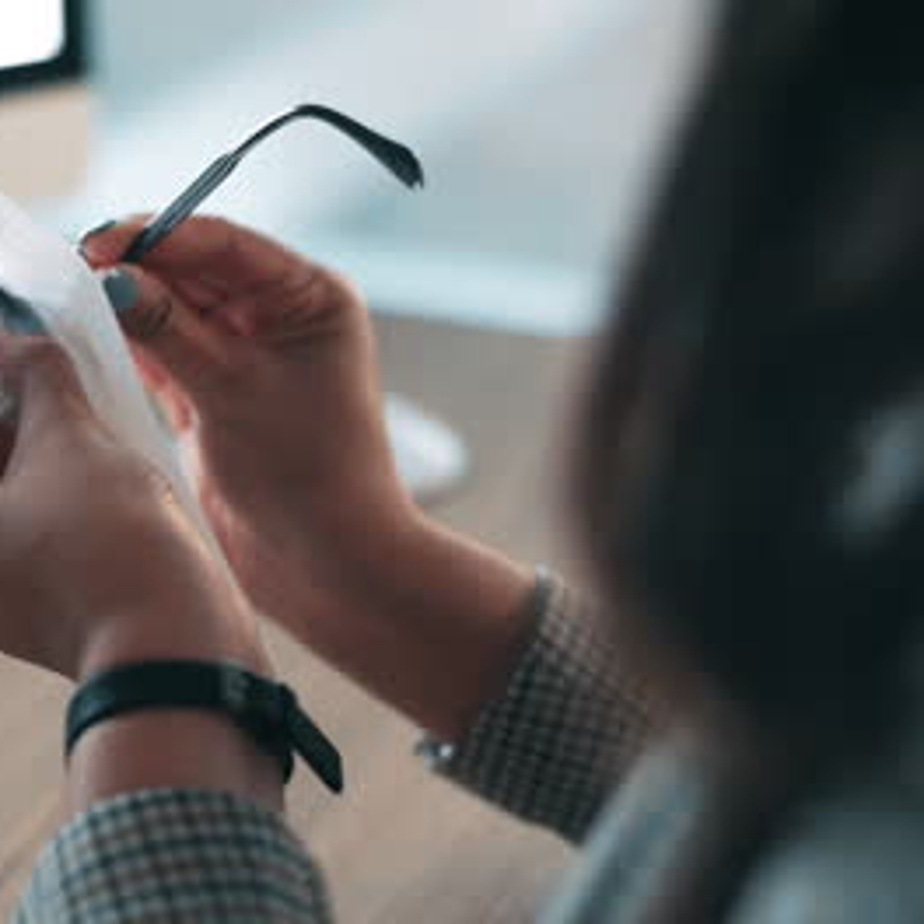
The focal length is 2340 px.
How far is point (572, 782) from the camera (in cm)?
65.4
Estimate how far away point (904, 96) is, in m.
0.436
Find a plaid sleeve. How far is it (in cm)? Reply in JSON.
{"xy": [554, 722], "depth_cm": 66.1}
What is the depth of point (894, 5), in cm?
43.5
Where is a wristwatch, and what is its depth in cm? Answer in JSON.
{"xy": [211, 694], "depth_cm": 58.2}
